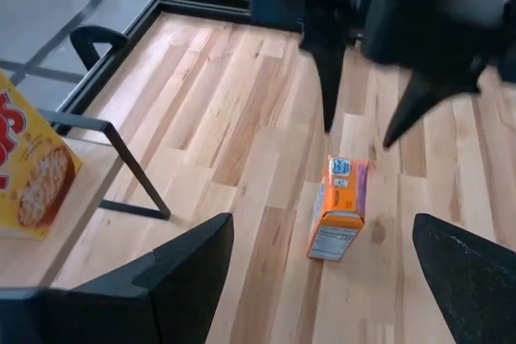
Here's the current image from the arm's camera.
Is the box located at (x=34, y=161) sitting left or right of the fingertips?
(A) left
(B) right
A
how far forward must the claw go to be level with the box located at (x=34, y=161)
(A) 17.5 cm
(B) 10.7 cm
(C) 28.7 cm
B
